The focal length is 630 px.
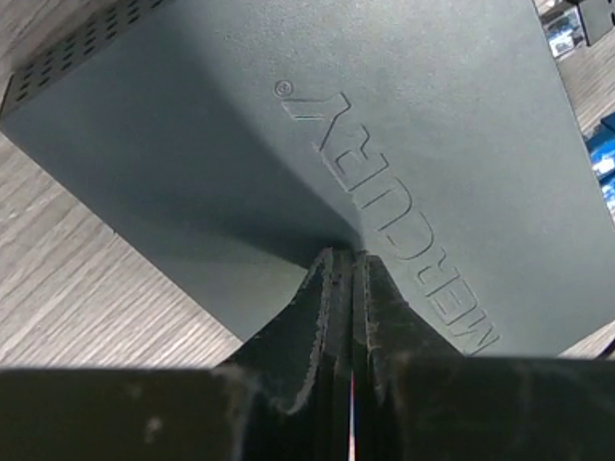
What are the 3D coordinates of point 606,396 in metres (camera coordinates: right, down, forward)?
(0.016, 0.009, 0.033)

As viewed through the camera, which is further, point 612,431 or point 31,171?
point 31,171

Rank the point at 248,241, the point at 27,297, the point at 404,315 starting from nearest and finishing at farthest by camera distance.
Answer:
1. the point at 404,315
2. the point at 248,241
3. the point at 27,297

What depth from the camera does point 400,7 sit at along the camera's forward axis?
0.12 meters

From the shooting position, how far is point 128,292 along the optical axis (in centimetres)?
17.3

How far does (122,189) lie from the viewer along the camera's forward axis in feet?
0.41

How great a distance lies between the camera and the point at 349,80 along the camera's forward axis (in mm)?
122

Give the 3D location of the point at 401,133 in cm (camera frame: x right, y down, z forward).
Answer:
(2.0, -2.1, 13.2)

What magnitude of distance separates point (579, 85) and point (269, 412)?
0.605 feet

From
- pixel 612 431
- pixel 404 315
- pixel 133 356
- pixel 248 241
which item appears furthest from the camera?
pixel 133 356

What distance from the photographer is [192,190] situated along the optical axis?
12.9 cm

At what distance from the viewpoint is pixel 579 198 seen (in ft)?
0.51

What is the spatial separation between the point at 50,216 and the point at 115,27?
0.06 meters

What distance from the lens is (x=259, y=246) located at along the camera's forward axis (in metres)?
0.14

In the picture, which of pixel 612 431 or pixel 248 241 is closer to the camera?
pixel 612 431

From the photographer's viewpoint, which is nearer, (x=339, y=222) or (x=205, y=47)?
(x=205, y=47)

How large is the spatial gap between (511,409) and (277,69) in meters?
0.10

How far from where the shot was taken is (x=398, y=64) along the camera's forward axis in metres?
0.12

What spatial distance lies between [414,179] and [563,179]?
0.04 m

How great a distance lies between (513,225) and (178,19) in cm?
9.4

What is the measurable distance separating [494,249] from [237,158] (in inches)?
2.84

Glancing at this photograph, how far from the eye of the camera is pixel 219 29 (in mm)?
112

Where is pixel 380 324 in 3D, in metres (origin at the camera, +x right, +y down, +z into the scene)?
(0.011, 0.014, 0.096)
